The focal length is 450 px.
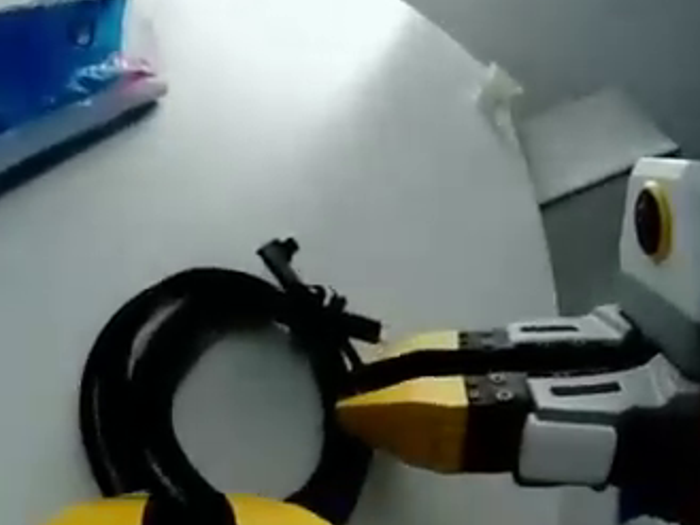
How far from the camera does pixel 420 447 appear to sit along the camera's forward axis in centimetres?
13.9

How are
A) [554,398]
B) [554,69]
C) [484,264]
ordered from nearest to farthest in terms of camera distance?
[554,398] → [484,264] → [554,69]

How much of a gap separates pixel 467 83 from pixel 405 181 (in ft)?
1.298

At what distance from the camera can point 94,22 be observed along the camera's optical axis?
6.59 inches

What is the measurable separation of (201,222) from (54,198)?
64 mm

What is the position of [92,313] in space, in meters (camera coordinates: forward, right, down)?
(0.136, -0.087, 0.018)

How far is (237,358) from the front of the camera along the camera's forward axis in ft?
0.527

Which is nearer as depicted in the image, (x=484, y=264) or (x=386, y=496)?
(x=386, y=496)

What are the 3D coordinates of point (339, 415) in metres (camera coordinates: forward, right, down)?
(0.161, -0.002, 0.056)

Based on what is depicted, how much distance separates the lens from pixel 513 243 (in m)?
0.365

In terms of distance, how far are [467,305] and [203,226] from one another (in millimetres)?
164

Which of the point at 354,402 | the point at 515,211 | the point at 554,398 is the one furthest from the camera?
the point at 515,211

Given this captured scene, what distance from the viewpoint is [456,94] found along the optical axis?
53.7 cm

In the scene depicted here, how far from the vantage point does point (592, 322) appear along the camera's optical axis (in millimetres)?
174

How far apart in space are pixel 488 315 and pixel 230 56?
242 mm

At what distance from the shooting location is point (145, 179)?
181 millimetres

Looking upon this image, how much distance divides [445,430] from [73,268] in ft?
0.460

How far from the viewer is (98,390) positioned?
12.0 cm

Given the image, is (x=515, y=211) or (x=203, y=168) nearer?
(x=203, y=168)

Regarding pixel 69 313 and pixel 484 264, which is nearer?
pixel 69 313

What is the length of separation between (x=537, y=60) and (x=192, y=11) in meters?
1.748

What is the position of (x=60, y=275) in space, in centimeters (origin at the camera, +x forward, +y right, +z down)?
(13.5, -10.1, 0.4)

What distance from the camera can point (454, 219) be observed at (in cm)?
32.0
